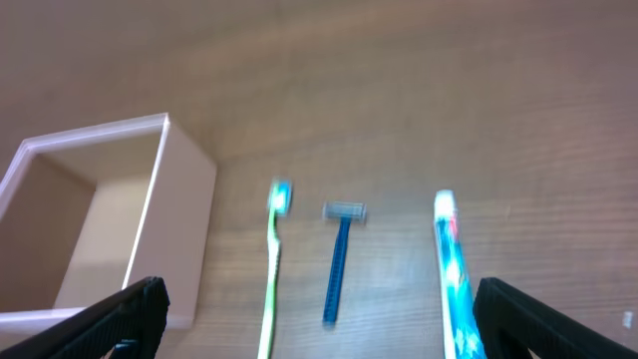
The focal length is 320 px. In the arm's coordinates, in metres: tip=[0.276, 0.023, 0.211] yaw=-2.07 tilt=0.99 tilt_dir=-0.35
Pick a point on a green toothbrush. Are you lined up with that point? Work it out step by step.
Green toothbrush: pixel (282, 188)
Spot straight below the gripper: (369, 347)
Offset right in the picture ≈ -0.087 m
Offset up in the picture ≈ 0.162 m
Picture right, in the arm's axes = (cos(yaw), sin(yaw)) = (cos(-2.07), sin(-2.07)) = (-0.479, -0.878)
Picture up, in the arm's axes = (-sin(yaw), cos(yaw)) = (0.878, -0.479)
Move = offset right * picture right + offset up * picture up = -0.087 * (-0.479, -0.878) + 0.162 * (0.878, -0.479) = (0.184, -0.001) m
Target = tip + move = (0.276, 0.023) + (0.184, -0.001) = (0.460, 0.022) m
Length of the move = sqrt(0.184^2 + (-0.001)^2) = 0.184 m
Lined up (within 0.02 m)? 0.184 >= 0.02, so no
